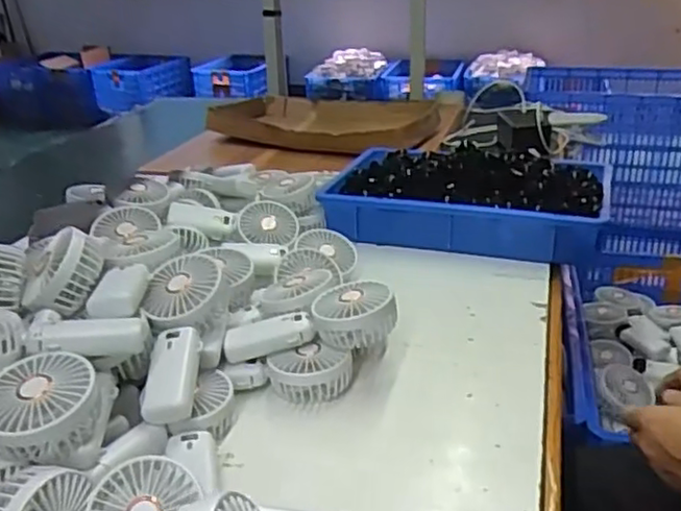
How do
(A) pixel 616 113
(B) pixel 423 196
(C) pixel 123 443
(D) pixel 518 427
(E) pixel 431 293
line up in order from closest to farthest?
(C) pixel 123 443, (D) pixel 518 427, (E) pixel 431 293, (B) pixel 423 196, (A) pixel 616 113

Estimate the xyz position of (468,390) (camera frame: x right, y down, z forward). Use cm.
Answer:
(13.4, 14.1, 72.4)

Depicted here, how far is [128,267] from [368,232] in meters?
0.44

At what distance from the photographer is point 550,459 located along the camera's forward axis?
651mm

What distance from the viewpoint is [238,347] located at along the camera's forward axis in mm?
727

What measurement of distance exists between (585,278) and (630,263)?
0.490ft

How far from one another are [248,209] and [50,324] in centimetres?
44.2

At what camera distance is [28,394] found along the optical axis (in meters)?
0.54

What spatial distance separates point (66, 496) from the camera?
0.51 m

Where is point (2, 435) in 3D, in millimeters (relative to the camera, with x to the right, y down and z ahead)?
(-249, 132, 511)

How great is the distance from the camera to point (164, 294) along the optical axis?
2.287ft

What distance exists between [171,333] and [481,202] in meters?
0.54

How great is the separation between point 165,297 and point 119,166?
1.75m

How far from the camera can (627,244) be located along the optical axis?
1746 mm

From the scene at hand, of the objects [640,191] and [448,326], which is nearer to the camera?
[448,326]

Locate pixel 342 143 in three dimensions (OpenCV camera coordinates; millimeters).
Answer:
(4, -231, 1429)

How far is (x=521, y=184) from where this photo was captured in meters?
1.03

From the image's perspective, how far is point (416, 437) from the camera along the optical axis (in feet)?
2.17

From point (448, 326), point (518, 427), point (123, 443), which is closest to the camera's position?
point (123, 443)

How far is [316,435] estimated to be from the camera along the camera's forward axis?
0.68 meters

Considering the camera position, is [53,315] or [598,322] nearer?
[53,315]

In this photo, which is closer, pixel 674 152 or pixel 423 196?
pixel 423 196

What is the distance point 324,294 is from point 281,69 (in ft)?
4.62
